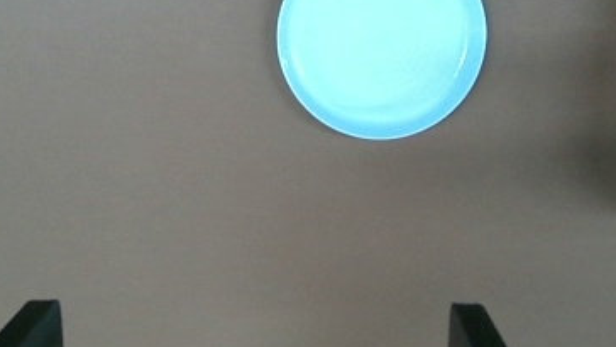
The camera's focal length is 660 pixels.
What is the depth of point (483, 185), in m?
0.62
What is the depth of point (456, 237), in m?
0.63
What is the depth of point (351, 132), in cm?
59.8
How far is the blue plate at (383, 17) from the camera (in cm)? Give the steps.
Actual span ≈ 18.6 cm
Edges: (278, 35), (486, 35)
Span in pixels = 486 − 278 = 208 px
Distance = focal length × actual span / span in pixels = 660 × 18.6 / 208 = 59.0 cm
